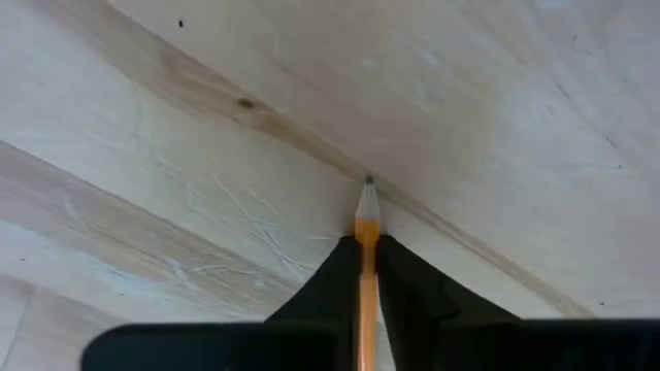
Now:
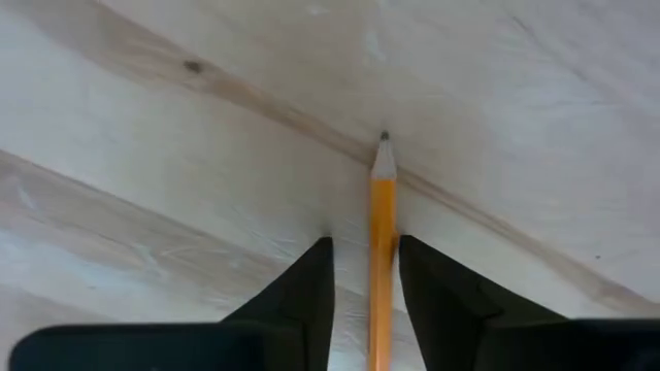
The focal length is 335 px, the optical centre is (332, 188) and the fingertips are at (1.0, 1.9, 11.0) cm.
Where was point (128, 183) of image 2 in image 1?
[167, 204]
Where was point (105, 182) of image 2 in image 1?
[146, 202]
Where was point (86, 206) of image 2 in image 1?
[126, 221]
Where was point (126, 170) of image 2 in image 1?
[167, 192]
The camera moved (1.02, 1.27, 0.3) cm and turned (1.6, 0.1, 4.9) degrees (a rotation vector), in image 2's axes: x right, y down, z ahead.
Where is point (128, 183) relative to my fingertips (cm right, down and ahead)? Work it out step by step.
Same point in image 1: (167, 204)
Lens distortion: small
Corrected for the turn = (167, 204) rotated by (-1.6, -0.1, -4.9) degrees = (168, 228)
Disparity in y = 228 - 183 = 45 px
Pixels from centre = 228 - 188 = 40 px
Depth = (focal length * move down - pixels from centre * move ahead) / disparity = (335 * 1.27 - 40 * 0.3) / 45 = (425.45 - 12) / 45 = 413.45 / 45 = 9.2 cm
Right of the camera = (x - centre x) * depth / focal length = (128 - 332) * 9.2 / 335 = -5.6 cm
Down from the camera = (y - centre y) * depth / focal length = (183 - 188) * 9.2 / 335 = -0.1 cm
Offset = (right, down, depth) - fingertips = (-5.6, -0.1, 9.2) - (1.0, 1.9, 11.0) = (-6.6, -2.0, -1.8) cm
Would the fingertips close on that exact spot? no
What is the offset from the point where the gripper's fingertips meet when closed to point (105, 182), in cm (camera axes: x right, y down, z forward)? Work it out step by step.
Same point in image 1: (146, 202)
Lens distortion: small
Corrected for the turn = (146, 202) rotated by (-1.6, -0.1, -4.9) degrees = (147, 227)
Disparity in y = 227 - 182 = 45 px
Pixels from centre = 227 - 188 = 39 px
Depth = (focal length * move down - pixels from centre * move ahead) / disparity = (335 * 1.27 - 39 * 0.3) / 45 = (425.45 - 11.7) / 45 = 413.75 / 45 = 9.2 cm
Right of the camera = (x - centre x) * depth / focal length = (105 - 332) * 9.2 / 335 = -6.2 cm
Down from the camera = (y - centre y) * depth / focal length = (182 - 188) * 9.2 / 335 = -0.2 cm
Offset = (right, down, depth) - fingertips = (-6.2, -0.2, 9.2) - (1.0, 1.9, 11.0) = (-7.2, -2.1, -1.8) cm
Would the fingertips close on that exact spot? no
